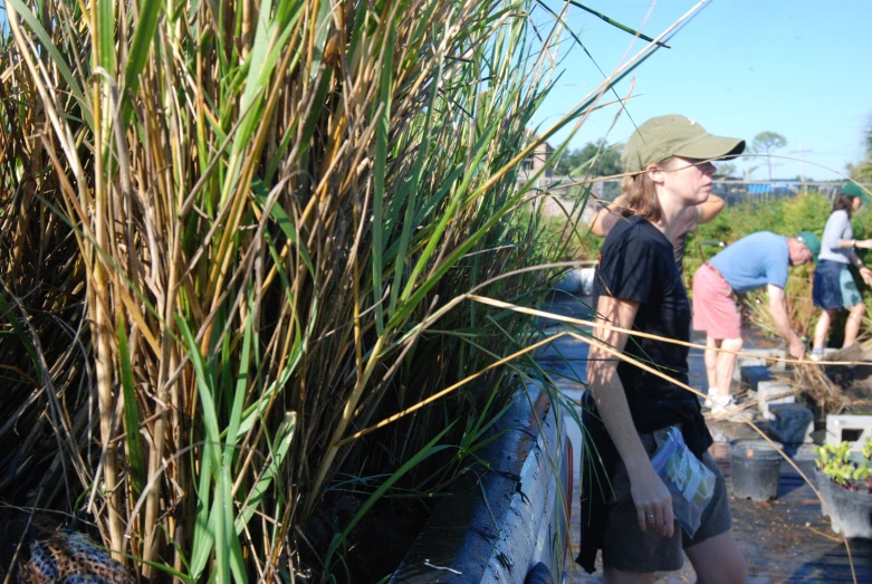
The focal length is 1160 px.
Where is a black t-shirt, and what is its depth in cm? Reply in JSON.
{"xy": [657, 315], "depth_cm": 273.1}
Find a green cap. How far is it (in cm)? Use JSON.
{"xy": [674, 143], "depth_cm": 287.7}
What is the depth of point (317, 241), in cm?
179.4
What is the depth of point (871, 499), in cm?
396.6
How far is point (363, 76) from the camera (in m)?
1.781
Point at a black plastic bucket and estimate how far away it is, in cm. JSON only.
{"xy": [755, 469], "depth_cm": 433.3}
